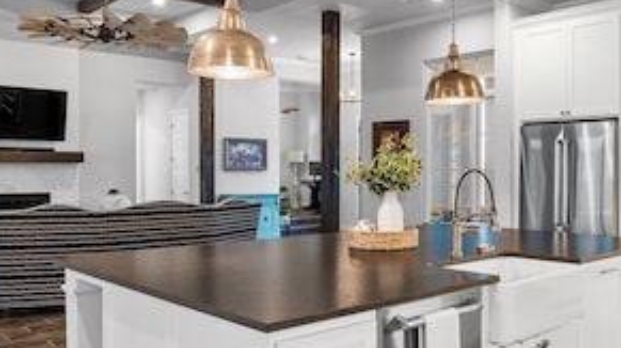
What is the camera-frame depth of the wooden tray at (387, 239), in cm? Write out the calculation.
Edge pixels: (346, 240), (419, 239)
Physical span across the view ≈ 36.7 cm
Span in pixels = √((419 − 346)² + (240 − 239)²) = 73 px
Focal length ≈ 650 px
Depth = focal length × physical span / span in pixels = 650 × 36.7 / 73 = 326.8 cm
